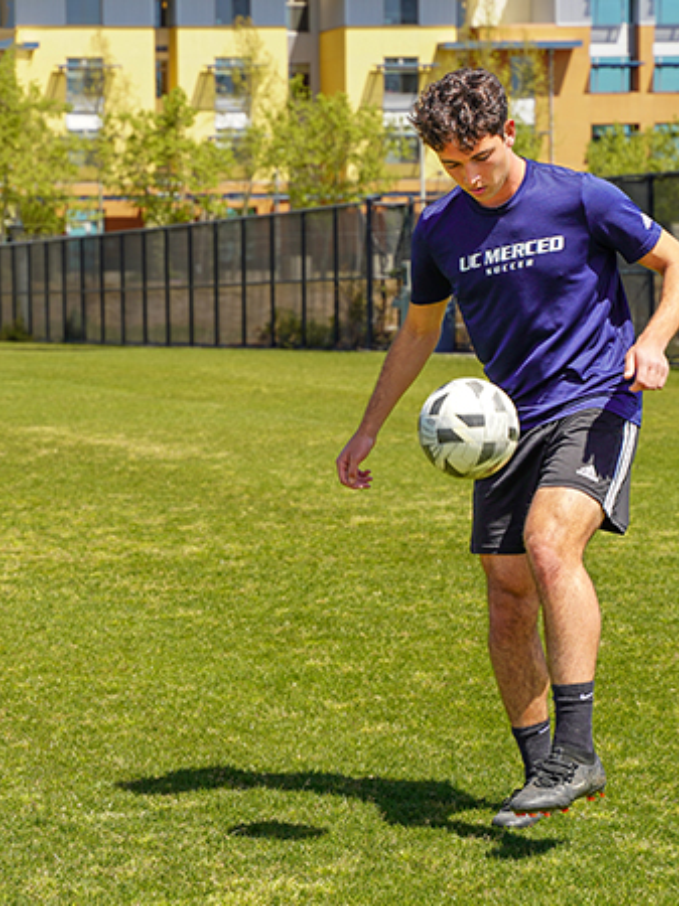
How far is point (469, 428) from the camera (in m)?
4.922
